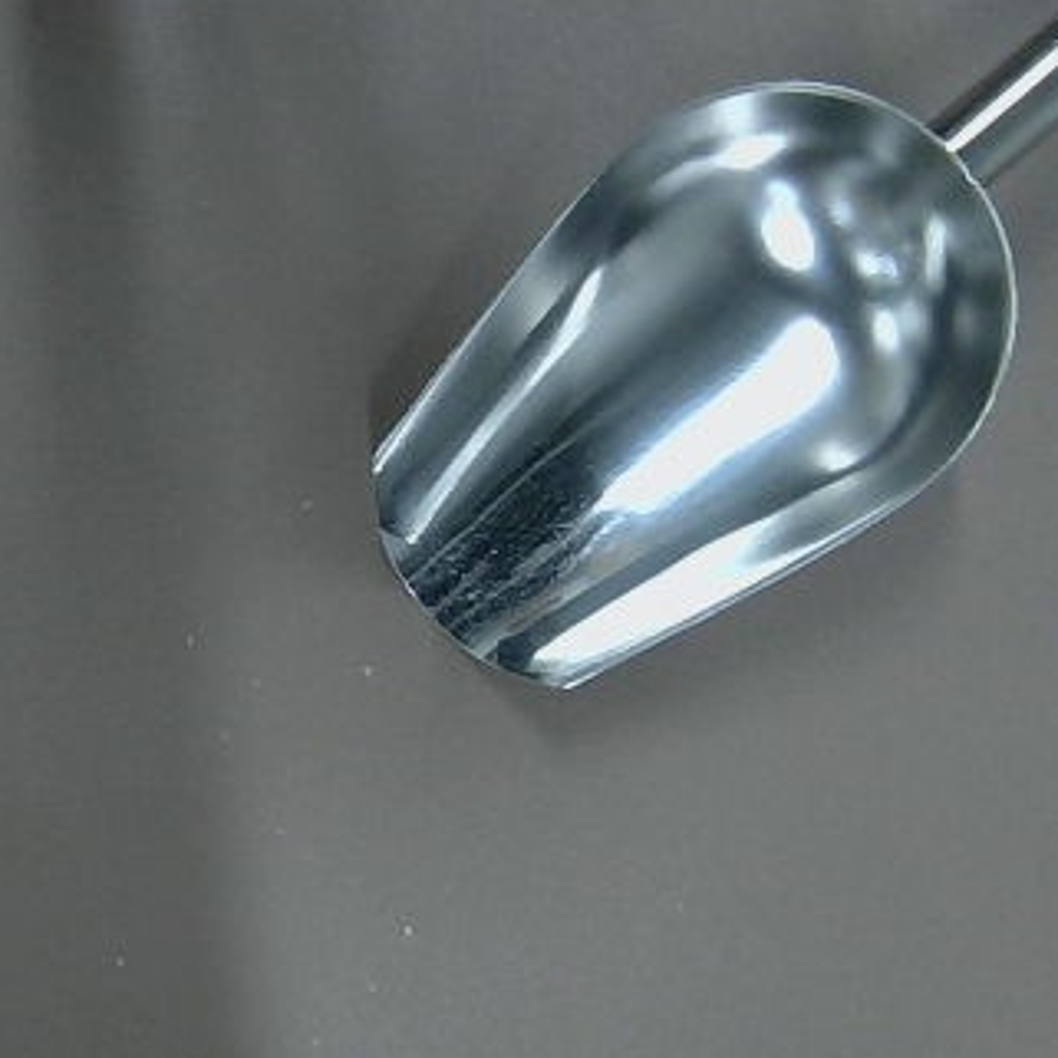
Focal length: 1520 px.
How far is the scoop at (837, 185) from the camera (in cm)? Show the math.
Physical size ≈ 8.0 cm
Opposite edges: (743, 91), (1007, 354)
Apparent size = sqrt((1007 - 743)^2 + (354 - 91)^2) = 373 px
Depth = focal length * physical size / apparent size = 1520 * 8.0 / 373 = 32.6 cm
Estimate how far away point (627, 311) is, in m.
0.341
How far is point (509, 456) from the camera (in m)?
0.348
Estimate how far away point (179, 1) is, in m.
0.373
